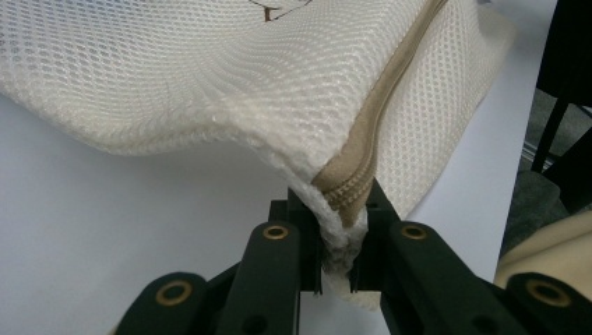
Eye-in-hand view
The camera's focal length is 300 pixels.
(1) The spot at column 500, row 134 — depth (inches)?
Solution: About 8.4 in.
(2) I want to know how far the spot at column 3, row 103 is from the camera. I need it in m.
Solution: Depth: 0.173 m.
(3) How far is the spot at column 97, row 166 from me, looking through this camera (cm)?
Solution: Roughly 16.0 cm from the viewpoint.
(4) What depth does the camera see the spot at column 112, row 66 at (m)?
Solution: It's roughly 0.150 m from the lens.
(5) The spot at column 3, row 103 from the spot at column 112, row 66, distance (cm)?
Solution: 8.1 cm or so.
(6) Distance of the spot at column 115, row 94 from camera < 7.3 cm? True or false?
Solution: False.
